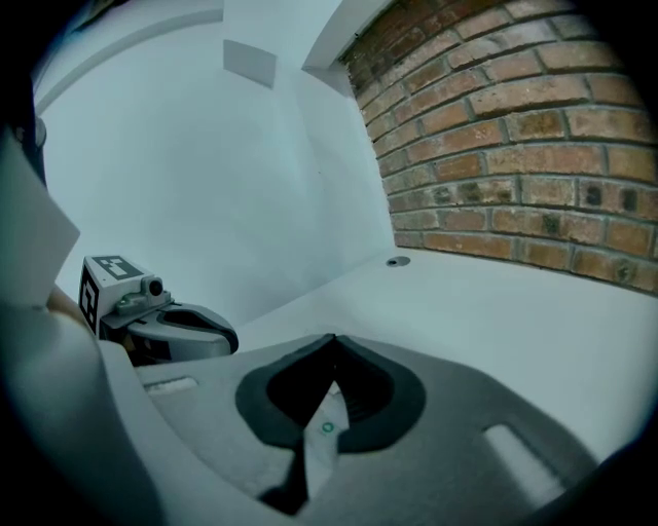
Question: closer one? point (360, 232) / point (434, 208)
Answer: Point (434, 208)

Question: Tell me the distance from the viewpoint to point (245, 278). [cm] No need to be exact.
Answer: Approximately 44 cm

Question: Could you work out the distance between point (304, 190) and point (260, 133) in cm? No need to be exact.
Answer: Approximately 26 cm

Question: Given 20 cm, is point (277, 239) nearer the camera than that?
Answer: No

